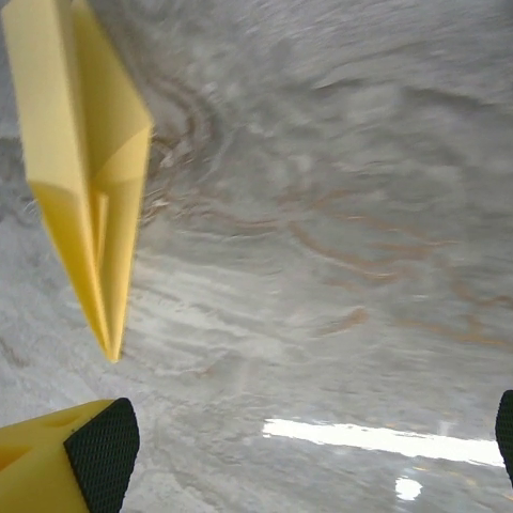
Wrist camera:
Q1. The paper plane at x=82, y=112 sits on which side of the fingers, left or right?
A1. left

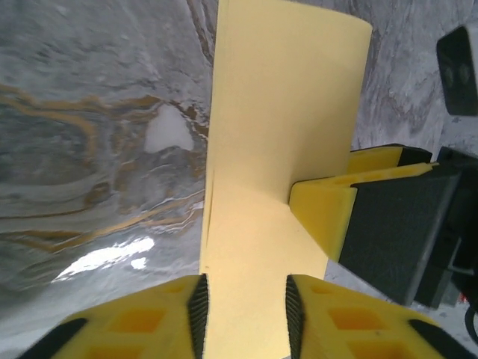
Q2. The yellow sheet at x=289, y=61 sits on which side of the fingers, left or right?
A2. right

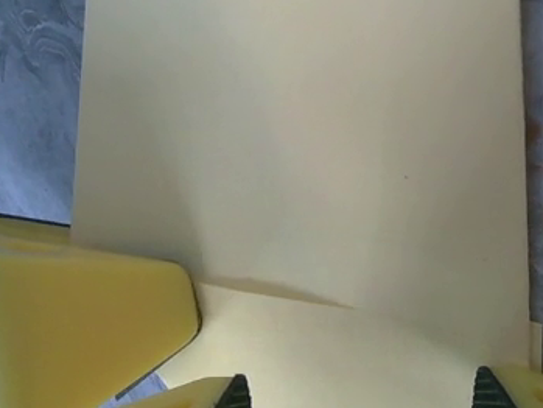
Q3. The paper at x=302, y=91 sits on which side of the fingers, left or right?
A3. left

